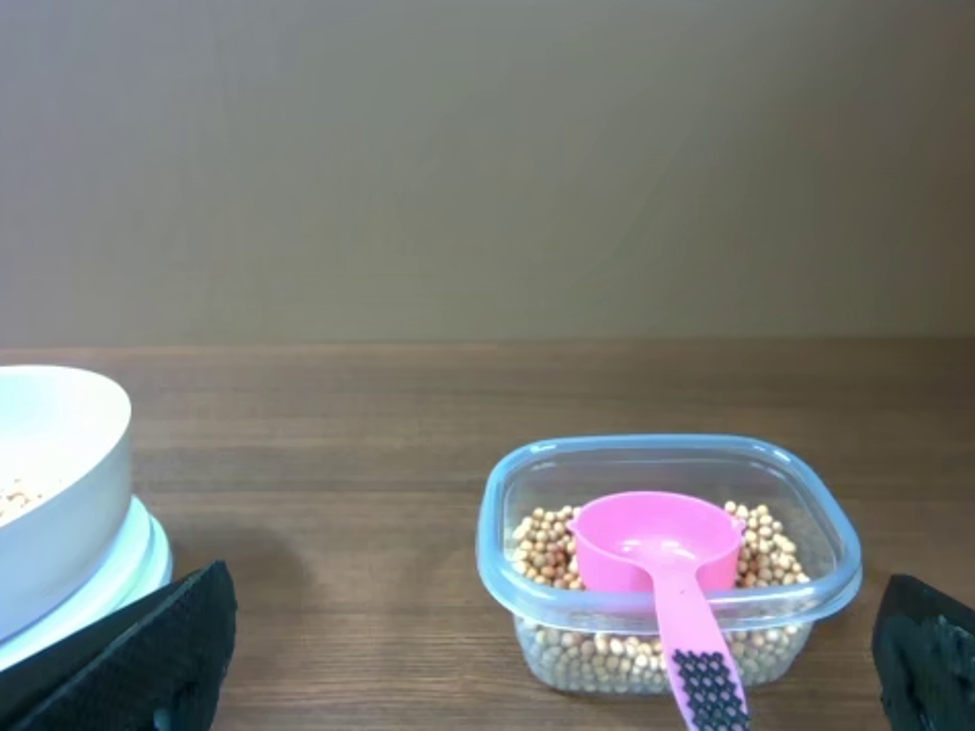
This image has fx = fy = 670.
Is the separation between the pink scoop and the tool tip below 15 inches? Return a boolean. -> True
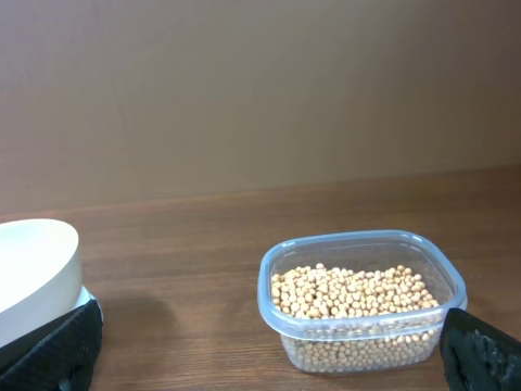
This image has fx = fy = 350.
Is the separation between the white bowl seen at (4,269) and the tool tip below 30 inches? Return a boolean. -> True
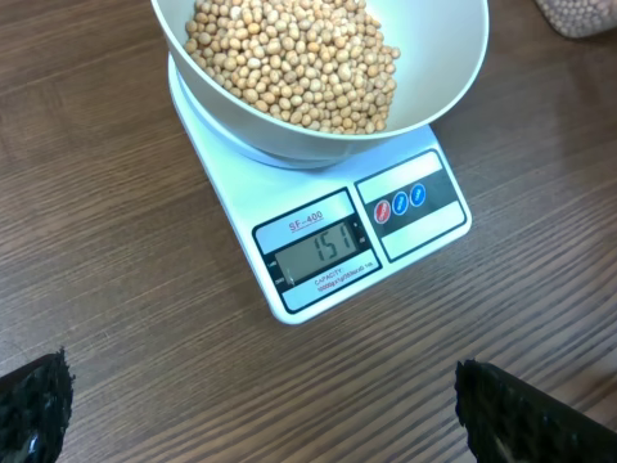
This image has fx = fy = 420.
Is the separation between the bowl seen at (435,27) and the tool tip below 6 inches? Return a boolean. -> False
